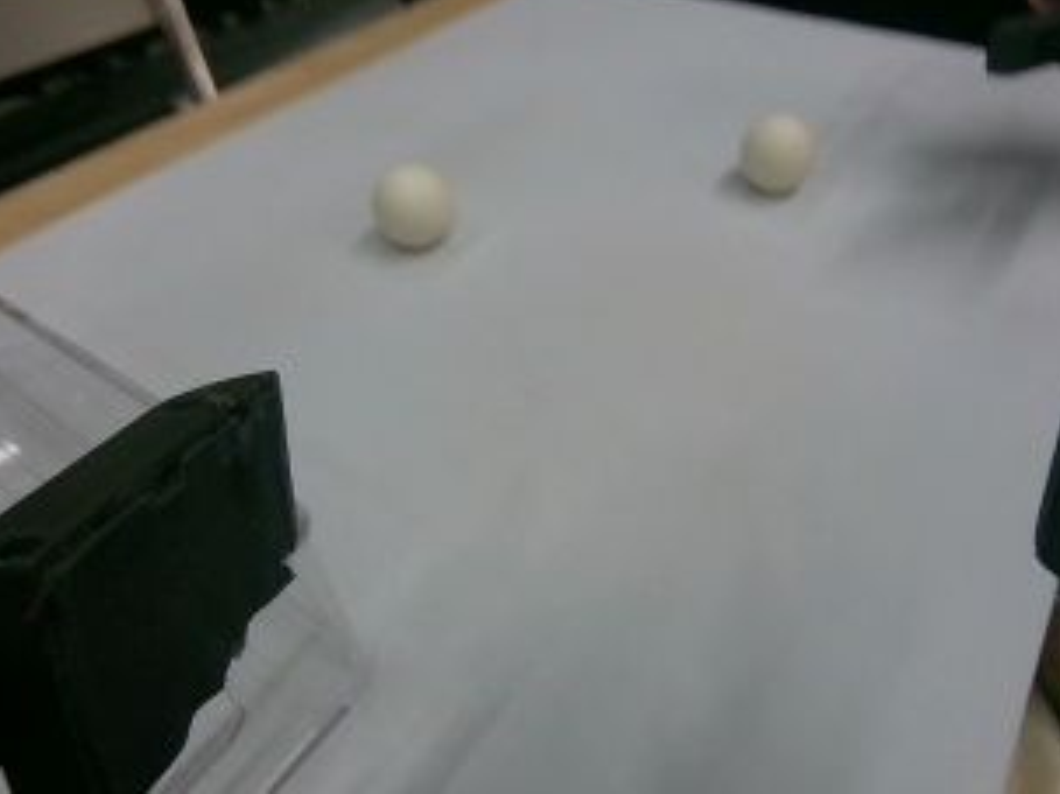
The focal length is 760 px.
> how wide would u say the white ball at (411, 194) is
3.9 cm
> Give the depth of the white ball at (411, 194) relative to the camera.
36.6 cm
